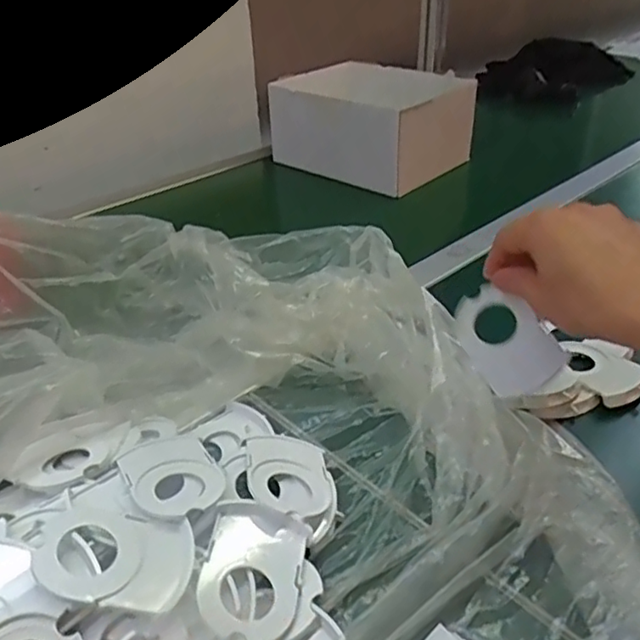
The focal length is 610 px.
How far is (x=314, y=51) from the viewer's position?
4.047 ft

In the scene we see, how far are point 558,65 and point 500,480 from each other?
121.9 cm

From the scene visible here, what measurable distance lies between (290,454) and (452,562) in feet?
0.412

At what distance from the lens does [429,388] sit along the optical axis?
0.432 meters

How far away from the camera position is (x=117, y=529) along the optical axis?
0.333 m

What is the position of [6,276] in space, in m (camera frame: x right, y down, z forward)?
(-0.214, -0.030, 0.414)

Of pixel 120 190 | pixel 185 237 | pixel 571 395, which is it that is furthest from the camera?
pixel 120 190

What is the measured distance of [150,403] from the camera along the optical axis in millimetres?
456

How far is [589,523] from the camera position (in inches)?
13.95

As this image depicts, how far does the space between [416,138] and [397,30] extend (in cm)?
48.7

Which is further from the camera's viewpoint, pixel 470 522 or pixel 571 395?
pixel 571 395

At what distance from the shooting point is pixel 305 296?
521 mm

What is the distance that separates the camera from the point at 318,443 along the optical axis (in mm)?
446

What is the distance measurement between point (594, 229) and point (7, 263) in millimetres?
386

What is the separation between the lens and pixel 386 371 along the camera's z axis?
17.93 inches

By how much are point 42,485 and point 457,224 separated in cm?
67.0

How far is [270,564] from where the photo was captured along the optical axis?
343 mm

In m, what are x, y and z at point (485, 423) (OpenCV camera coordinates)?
(0.113, 0.071, 0.413)

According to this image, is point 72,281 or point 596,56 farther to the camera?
point 596,56

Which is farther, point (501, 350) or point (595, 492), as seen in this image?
point (501, 350)

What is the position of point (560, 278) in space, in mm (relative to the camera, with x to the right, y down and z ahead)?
(130, -22, 327)

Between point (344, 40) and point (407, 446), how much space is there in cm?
101.8

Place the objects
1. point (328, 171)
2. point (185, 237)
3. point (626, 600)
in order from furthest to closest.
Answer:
point (328, 171) > point (185, 237) > point (626, 600)
